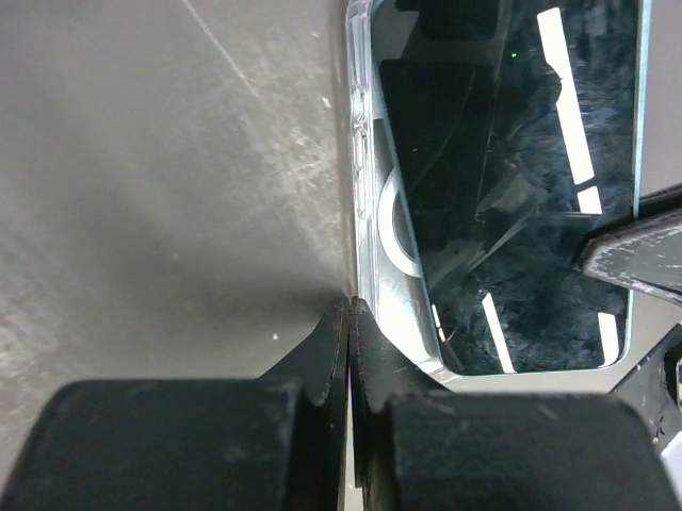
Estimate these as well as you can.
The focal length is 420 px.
Give me the direct distance from the spot at pixel [181, 253] to the spot at pixel [33, 250].
(A) 9 centimetres
(B) 3 centimetres
(C) 5 centimetres
(D) 13 centimetres
B
Guess how far the spot at pixel [33, 250] is from the lens.
(A) 21 centimetres
(B) 5 centimetres
(C) 43 centimetres
(D) 10 centimetres
D
From where this photo was taken, how far away is the spot at pixel [181, 253]?
(A) 6 centimetres
(B) 12 centimetres
(C) 8 centimetres
B
Which is the closer of the two, the spot at pixel [19, 262] or the spot at pixel [450, 348]?
(A) the spot at pixel [450, 348]
(B) the spot at pixel [19, 262]
B
Please compute the straight-line distance between the spot at pixel [450, 348] and the spot at pixel [393, 227].
(A) 6 centimetres
(B) 15 centimetres
(C) 9 centimetres
A
